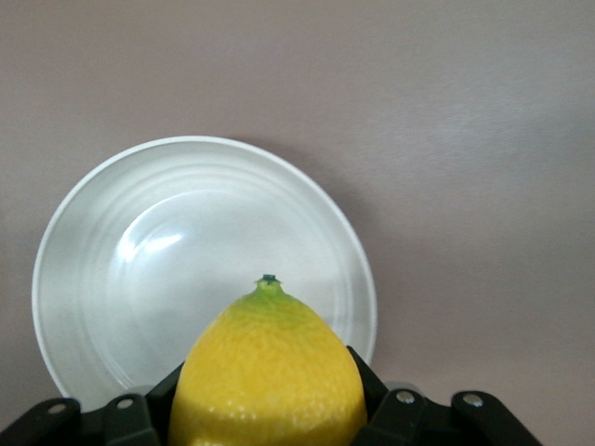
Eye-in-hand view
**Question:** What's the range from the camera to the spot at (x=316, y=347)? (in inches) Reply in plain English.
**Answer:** The distance from the camera to the spot at (x=316, y=347) is 4.4 inches.

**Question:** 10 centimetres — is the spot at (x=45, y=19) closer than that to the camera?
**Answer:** Nope.

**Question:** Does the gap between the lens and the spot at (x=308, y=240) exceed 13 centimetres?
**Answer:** Yep.

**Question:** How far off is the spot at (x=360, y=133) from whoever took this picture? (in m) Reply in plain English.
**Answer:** From the viewpoint of this photo, the spot at (x=360, y=133) is 0.207 metres away.

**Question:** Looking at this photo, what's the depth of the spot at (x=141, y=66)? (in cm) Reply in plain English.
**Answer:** The depth of the spot at (x=141, y=66) is 21.1 centimetres.

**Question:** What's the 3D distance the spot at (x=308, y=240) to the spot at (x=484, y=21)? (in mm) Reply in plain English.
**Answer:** The distance from the spot at (x=308, y=240) to the spot at (x=484, y=21) is 154 millimetres.

